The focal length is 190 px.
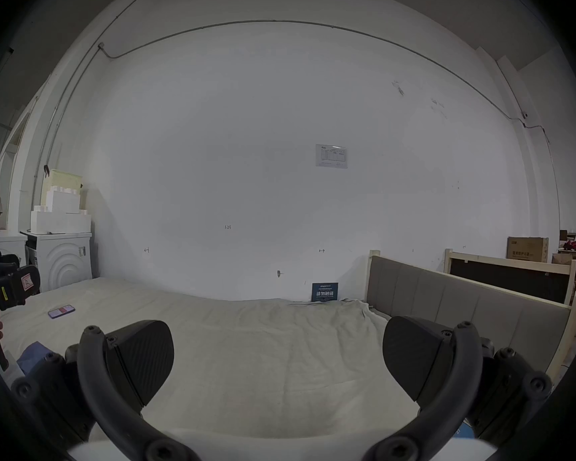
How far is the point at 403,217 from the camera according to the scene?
1255 mm

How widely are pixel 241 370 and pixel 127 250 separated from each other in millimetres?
1309

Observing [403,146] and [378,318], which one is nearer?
[378,318]

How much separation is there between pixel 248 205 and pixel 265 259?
0.359 meters

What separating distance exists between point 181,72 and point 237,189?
130.2 centimetres

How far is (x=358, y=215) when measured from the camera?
123.2cm

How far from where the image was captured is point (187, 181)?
3.785 ft

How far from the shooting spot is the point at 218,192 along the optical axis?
1170mm

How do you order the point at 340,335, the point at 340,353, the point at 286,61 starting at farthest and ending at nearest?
the point at 286,61
the point at 340,335
the point at 340,353

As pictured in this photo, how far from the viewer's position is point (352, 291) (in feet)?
4.035

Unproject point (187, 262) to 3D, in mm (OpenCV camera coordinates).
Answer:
(-678, 223, 1159)

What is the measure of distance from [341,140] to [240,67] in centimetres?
106.1

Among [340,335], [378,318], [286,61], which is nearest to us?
[340,335]

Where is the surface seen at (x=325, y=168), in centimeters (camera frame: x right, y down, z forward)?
(25.2, -41.1, 121.5)

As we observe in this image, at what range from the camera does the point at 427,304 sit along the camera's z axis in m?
0.561

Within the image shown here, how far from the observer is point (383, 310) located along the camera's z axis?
876mm

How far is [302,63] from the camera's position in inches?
47.07

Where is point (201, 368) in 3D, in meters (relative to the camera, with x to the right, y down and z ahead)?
(-0.271, 0.444, 0.461)

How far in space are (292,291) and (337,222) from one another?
1.759ft

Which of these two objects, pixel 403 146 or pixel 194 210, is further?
pixel 403 146

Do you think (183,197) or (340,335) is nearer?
(340,335)

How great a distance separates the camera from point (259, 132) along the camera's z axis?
1182 mm

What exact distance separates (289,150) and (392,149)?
0.807 m
